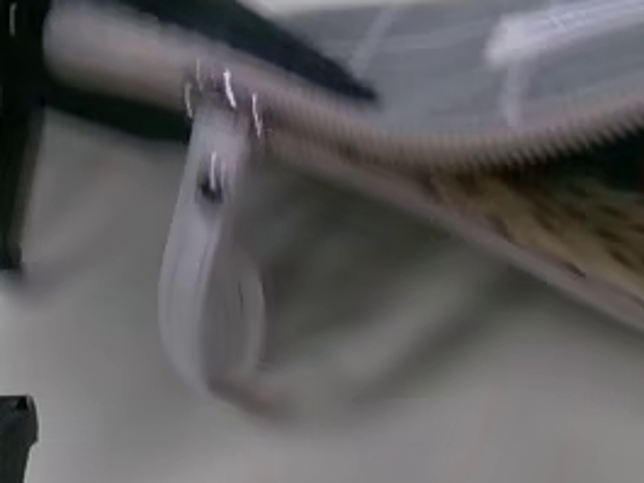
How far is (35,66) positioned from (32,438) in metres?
0.100

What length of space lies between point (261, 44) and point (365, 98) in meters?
0.022

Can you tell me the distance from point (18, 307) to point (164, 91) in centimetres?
7.0

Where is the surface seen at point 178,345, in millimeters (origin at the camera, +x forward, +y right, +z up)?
(171, -26, -19)

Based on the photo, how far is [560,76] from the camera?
0.169 m

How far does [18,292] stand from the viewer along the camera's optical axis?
0.704 feet

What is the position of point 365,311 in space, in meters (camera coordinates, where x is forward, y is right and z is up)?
(0.199, 0.009, -0.015)

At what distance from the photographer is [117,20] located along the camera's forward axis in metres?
0.172

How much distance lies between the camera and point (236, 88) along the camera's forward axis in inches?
6.51

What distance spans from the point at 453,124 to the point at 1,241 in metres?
0.104

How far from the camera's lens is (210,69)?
167mm

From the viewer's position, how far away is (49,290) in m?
0.214

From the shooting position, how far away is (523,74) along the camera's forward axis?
0.570ft

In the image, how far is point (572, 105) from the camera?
0.160 metres

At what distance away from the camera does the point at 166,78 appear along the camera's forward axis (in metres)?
0.169

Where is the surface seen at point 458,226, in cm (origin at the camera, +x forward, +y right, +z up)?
(17.7, 2.4, 0.2)
